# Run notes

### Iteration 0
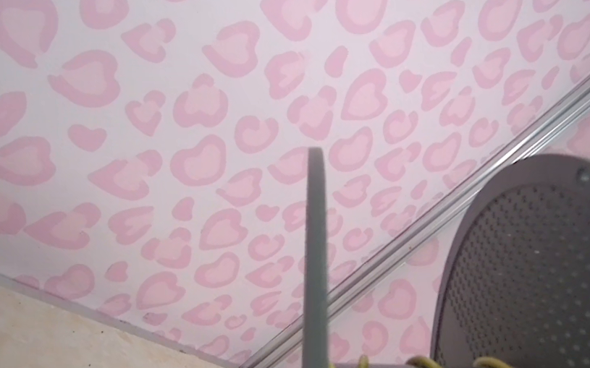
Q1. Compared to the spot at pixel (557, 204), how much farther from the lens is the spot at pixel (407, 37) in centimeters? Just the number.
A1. 52.0

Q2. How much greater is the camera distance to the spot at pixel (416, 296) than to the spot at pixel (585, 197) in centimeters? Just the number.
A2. 72.9

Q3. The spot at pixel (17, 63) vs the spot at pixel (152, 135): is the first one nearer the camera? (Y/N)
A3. Y

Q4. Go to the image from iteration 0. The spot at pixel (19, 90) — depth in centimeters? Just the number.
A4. 48.7


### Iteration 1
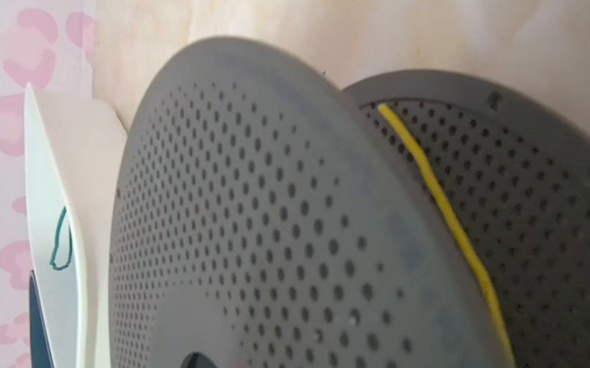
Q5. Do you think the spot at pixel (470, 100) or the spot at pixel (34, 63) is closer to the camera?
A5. spot at pixel (470, 100)

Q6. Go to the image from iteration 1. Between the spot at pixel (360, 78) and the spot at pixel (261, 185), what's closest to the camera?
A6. spot at pixel (261, 185)

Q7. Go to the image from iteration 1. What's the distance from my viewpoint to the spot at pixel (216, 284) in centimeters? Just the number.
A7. 11.2

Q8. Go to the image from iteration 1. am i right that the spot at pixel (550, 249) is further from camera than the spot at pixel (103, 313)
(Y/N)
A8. N

